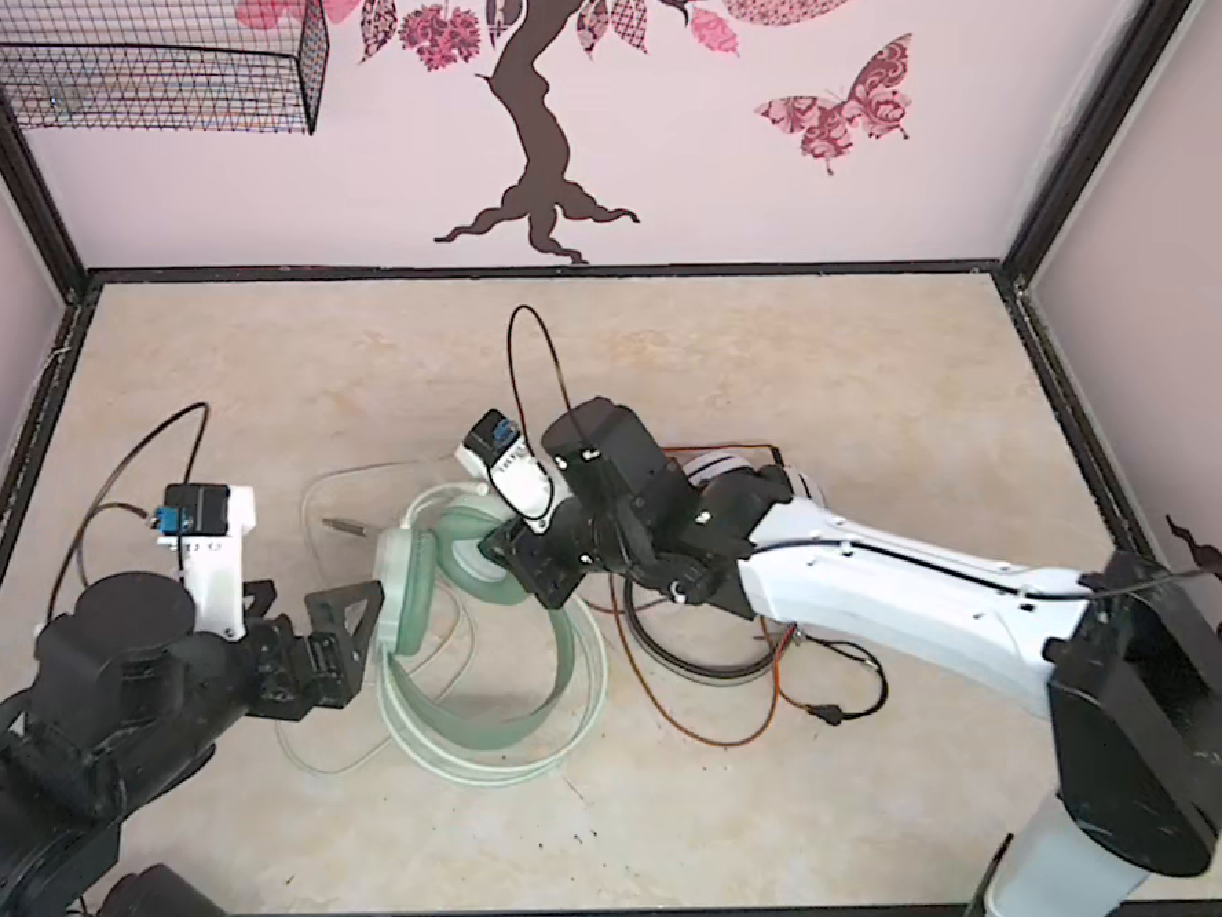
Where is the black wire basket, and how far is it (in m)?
(105, 22), 0.958 m
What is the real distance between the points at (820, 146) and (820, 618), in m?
0.736
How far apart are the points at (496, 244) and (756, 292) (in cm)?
32.4
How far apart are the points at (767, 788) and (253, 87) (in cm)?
74.4
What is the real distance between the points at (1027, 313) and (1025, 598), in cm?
87.3
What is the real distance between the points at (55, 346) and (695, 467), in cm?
79.2
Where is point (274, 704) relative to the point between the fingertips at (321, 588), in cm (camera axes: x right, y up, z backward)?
-1.0, -4.7, 9.5
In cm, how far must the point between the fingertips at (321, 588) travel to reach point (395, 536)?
11.8
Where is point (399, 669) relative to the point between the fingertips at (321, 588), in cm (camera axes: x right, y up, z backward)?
4.5, -8.1, -8.4
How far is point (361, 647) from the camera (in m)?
0.625
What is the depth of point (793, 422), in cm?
109.7
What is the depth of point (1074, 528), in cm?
101.3
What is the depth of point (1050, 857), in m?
0.571
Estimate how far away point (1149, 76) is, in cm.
103.1
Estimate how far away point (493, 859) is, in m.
0.815
